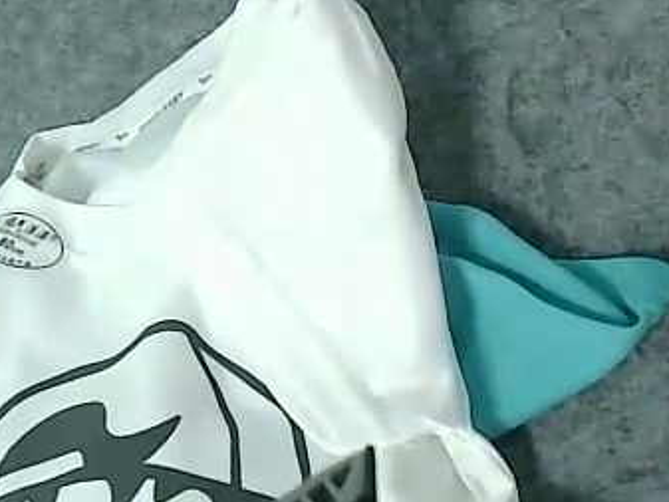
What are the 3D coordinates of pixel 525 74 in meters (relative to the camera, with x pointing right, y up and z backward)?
(0.066, 0.061, -0.312)

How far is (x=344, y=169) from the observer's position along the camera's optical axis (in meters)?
0.27

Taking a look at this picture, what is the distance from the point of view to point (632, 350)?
0.28 m

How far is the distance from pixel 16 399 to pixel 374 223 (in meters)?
0.12

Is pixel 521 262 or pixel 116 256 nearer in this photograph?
pixel 521 262

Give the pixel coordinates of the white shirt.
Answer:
(217,312)

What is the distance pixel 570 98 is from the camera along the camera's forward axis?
0.30m

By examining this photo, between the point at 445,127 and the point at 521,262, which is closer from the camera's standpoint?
the point at 521,262

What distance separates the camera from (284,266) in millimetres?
280

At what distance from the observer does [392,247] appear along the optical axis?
266 millimetres

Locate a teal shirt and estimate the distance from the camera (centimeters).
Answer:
[533,322], 27.3 centimeters

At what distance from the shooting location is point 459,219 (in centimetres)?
29.4

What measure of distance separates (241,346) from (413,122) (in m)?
0.10

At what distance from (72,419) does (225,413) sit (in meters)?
0.05

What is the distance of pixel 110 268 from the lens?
0.32 meters

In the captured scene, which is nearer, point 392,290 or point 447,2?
point 392,290

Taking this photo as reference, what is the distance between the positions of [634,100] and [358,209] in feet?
0.34

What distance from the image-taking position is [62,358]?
0.29 metres

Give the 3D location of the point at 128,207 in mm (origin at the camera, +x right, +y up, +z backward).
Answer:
(-70, 14, -322)
